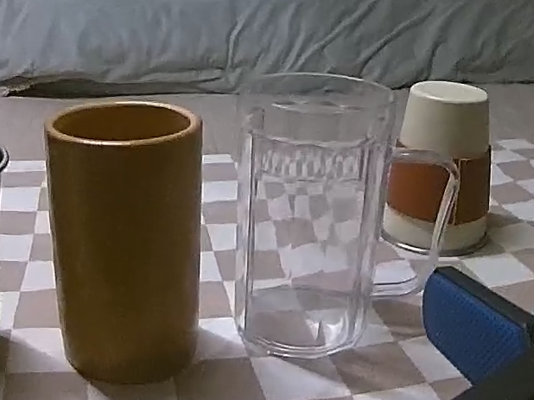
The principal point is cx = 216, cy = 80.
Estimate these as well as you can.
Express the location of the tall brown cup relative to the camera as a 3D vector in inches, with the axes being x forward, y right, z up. (10.1, -1.4, -0.7)
